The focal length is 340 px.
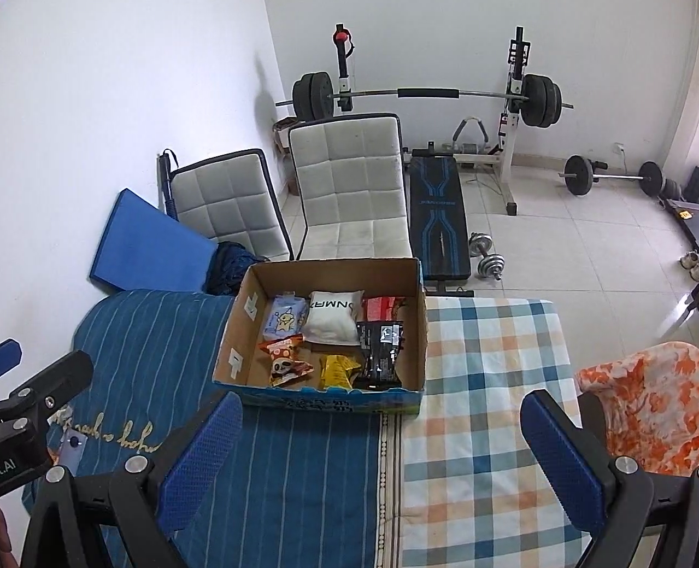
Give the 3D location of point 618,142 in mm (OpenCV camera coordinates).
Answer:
(1964, -1091, 1749)

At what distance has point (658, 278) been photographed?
1380mm

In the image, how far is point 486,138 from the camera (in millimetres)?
1936

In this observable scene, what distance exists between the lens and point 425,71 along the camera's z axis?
1.74 m

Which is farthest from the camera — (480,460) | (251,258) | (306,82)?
(306,82)

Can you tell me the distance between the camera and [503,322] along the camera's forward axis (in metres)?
0.60

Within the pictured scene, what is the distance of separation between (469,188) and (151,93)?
1.85 metres

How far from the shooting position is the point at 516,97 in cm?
147.2

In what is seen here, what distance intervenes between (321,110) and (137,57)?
1059mm

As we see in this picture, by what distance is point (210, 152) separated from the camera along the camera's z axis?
129.9cm

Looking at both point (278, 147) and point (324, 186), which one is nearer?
point (324, 186)

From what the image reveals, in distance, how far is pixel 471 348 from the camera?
57.8cm

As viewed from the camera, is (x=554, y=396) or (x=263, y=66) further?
(x=263, y=66)

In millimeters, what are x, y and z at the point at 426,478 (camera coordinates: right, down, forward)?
(113, 301, 452)

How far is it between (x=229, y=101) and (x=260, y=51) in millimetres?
515

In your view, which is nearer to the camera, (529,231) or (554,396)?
(554,396)

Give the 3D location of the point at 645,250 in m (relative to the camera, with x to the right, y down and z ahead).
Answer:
(1.861, -0.238, 1.521)

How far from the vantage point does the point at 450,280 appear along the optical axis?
1.49 meters

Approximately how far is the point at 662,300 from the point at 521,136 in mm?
1426

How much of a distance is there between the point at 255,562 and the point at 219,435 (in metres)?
0.51

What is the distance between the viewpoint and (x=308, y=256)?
1231mm

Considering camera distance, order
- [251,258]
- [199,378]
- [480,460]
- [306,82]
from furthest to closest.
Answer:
[306,82] → [251,258] → [199,378] → [480,460]

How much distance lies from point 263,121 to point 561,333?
1.83m
